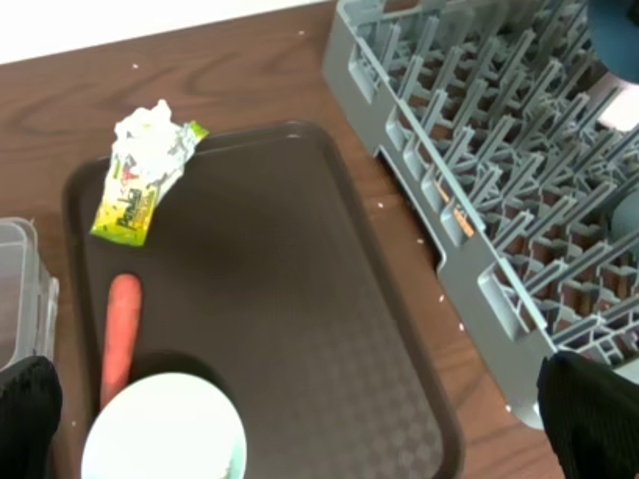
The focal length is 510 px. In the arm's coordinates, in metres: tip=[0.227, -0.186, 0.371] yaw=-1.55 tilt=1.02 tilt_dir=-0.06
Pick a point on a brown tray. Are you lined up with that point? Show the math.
Brown tray: at (274, 315)
Spot straight below the gripper: below the image
Error right in the image ≈ 0.025 m
Error up in the image ≈ 0.146 m
Image right, in the arm's axes = (cos(yaw), sin(yaw)) = (cos(-1.55), sin(-1.55)) = (0.021, -1.000)
Image up, in the arm's axes = (-sin(yaw), cos(yaw)) = (1.000, 0.021)
Move = error right × image right + error up × image up = 0.025 × (0.021, -1.000) + 0.146 × (1.000, 0.021) = (0.147, -0.022) m
Goal = tip + move = (0.227, -0.186) + (0.147, -0.022) = (0.374, -0.208) m
Distance to move = √(0.147² + (-0.022)²) = 0.149 m
Lined up (within 0.02 m)? 0.149 ≥ 0.02, so no
